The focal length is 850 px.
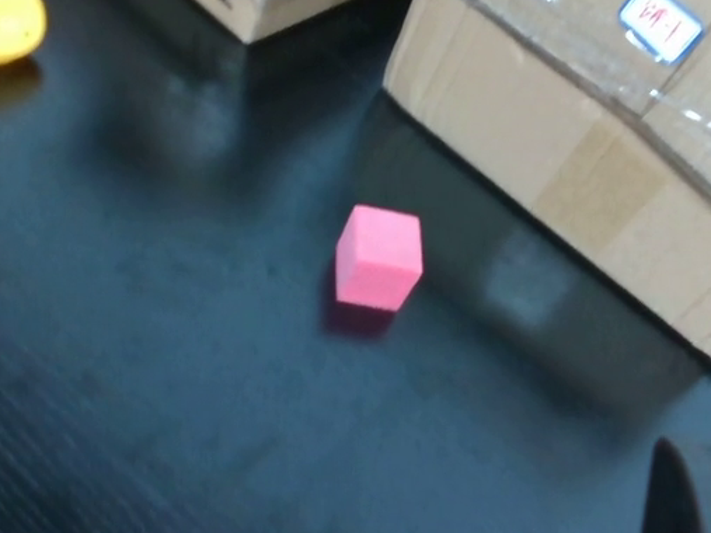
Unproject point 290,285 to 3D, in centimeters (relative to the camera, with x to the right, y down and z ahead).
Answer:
(-3.3, 1.0, 44.0)

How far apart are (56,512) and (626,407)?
0.975 ft

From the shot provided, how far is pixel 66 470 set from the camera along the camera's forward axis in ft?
1.146

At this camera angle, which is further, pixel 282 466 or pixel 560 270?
pixel 560 270

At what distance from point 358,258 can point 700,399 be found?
226 mm

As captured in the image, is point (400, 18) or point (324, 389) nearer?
point (324, 389)

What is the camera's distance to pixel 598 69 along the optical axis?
0.446 m

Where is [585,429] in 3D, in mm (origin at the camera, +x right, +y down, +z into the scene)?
(122, 87, 450)

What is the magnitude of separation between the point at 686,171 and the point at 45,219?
0.325 meters

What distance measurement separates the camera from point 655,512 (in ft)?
0.351

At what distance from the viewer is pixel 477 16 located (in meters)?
0.479

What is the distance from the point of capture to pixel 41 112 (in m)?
0.450

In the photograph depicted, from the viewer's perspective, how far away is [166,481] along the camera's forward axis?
1.181ft

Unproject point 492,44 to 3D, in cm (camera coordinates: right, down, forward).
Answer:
(7.8, -12.6, 48.3)

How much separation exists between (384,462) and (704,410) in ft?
0.677

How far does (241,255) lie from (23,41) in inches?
6.45

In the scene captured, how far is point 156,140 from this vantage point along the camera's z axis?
0.466 meters

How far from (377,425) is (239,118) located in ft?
0.659

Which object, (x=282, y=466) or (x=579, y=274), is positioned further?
(x=579, y=274)

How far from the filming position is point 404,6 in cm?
61.9

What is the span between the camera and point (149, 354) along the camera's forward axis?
0.391 m
